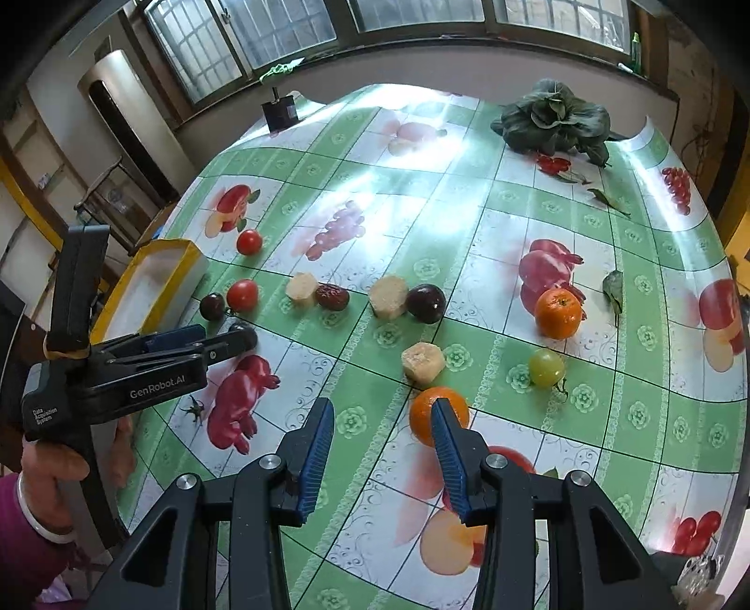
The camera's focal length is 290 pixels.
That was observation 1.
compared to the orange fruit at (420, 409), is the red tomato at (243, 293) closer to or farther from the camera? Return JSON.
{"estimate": "farther"}
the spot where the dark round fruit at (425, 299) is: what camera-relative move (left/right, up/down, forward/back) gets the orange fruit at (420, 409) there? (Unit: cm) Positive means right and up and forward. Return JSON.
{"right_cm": 0.9, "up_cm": 6.7, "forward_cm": 3.8}
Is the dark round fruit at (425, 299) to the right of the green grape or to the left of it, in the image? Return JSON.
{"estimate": "left"}
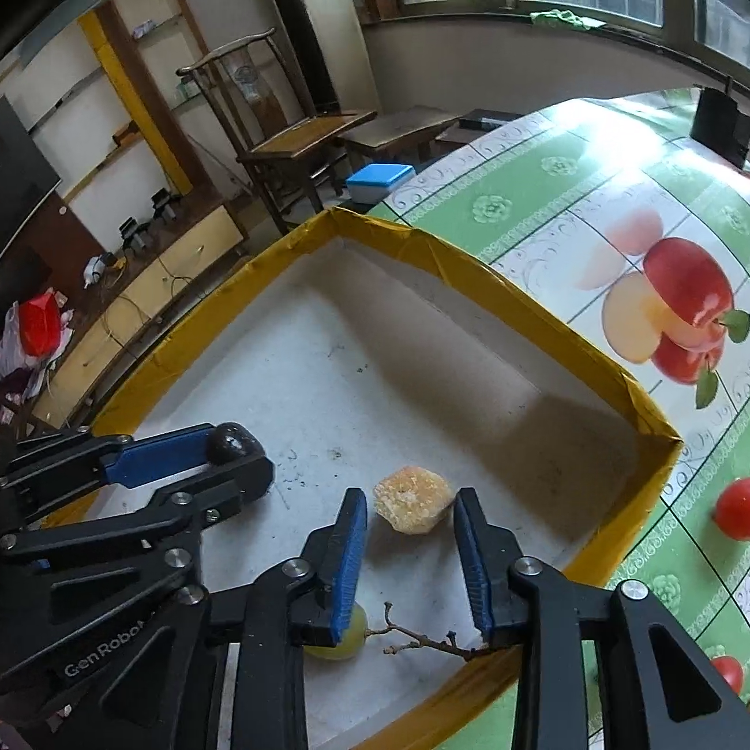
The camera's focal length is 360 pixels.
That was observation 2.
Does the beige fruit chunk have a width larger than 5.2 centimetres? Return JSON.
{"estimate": false}
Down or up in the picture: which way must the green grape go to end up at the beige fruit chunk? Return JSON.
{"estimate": "up"}
